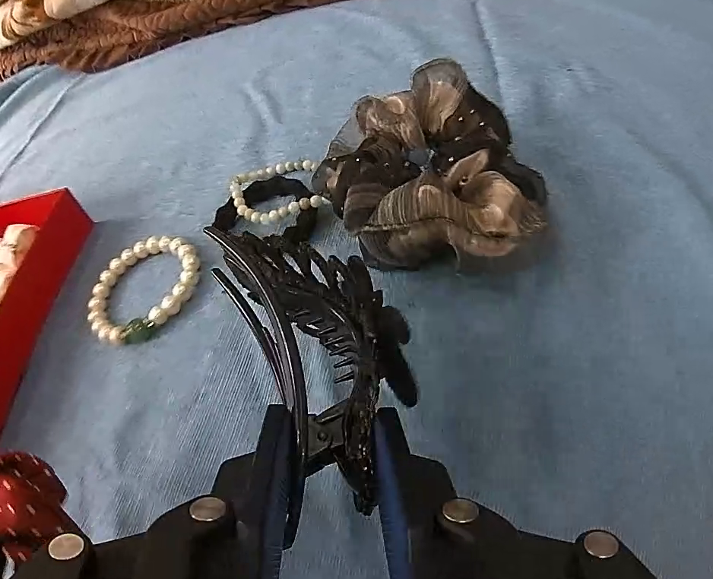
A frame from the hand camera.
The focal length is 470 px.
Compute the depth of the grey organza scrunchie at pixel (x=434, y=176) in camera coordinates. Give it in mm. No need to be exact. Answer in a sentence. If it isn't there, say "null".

The estimated depth of the grey organza scrunchie at pixel (x=434, y=176) from the camera is 175 millimeters.

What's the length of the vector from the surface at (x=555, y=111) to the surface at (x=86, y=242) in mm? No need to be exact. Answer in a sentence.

The real-world distance between the surface at (x=555, y=111) and the surface at (x=86, y=242) is approximately 308 millimeters.

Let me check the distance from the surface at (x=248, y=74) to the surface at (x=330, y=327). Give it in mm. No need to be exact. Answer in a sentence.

As the crow flies, the surface at (x=248, y=74) to the surface at (x=330, y=327) is 294 millimeters.

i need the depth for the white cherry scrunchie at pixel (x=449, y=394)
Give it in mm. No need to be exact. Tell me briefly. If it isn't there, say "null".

null

